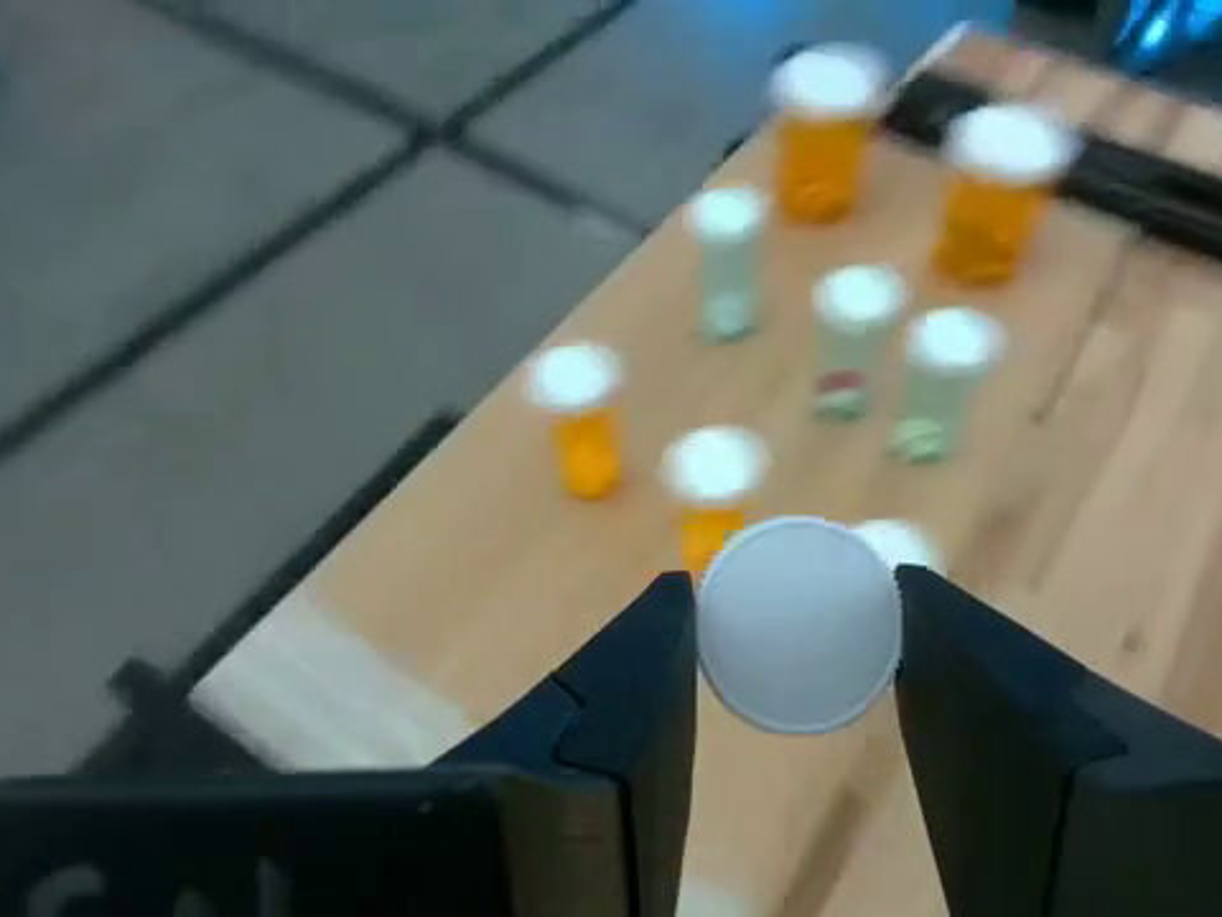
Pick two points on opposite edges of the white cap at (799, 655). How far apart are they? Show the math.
Physical span ~ 2.6 cm
Edges: (799, 518), (799, 732)
Span in pixels = 732 - 518 = 214 px
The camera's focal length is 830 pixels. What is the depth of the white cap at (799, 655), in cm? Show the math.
Distance = focal length * physical span / span in pixels = 830 * 2.6 / 214 = 10.1 cm
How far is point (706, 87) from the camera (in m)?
2.099
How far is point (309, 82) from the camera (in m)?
2.115
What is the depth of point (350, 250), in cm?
177.6
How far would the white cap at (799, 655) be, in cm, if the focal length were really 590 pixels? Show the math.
Distance = focal length * physical span / span in pixels = 590 * 2.6 / 214 = 7.2 cm
